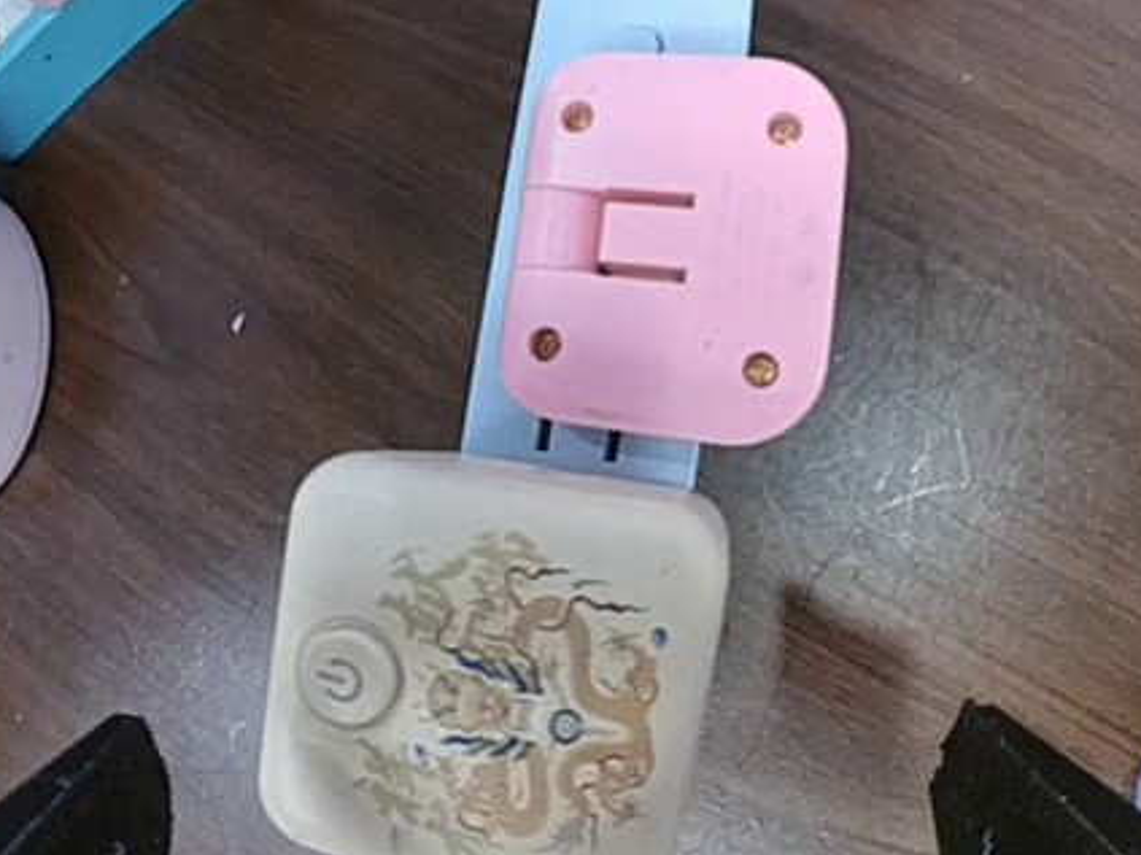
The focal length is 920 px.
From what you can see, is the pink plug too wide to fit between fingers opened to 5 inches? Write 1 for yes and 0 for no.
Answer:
0
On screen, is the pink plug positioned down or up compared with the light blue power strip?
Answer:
down
